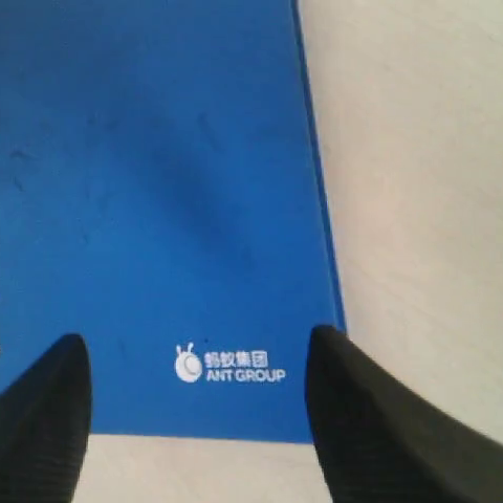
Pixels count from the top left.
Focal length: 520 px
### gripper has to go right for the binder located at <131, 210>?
no

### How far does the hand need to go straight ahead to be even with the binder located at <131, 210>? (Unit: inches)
2.5

